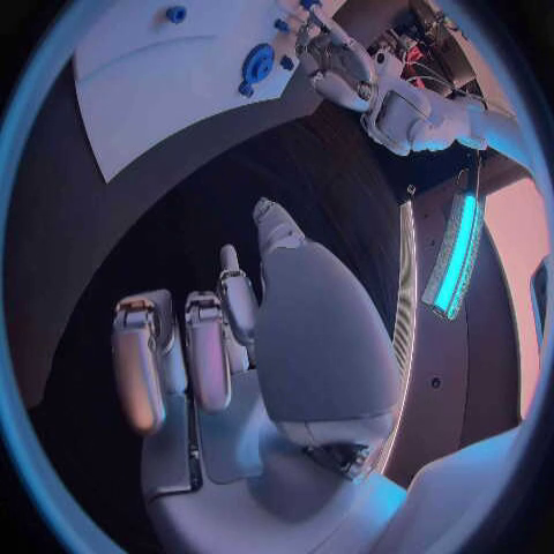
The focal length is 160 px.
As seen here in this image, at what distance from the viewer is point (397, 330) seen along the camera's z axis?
1250mm

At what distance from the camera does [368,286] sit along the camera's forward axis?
113.7 centimetres
